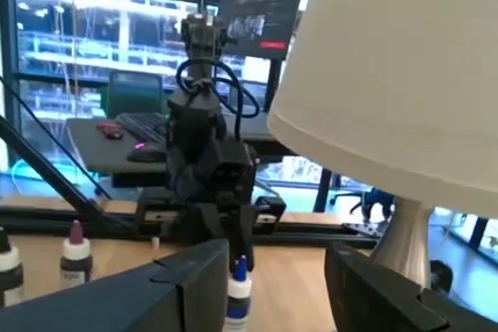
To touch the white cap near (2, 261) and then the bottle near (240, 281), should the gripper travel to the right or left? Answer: Right
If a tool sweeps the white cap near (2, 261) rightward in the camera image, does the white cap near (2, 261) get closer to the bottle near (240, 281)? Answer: Yes
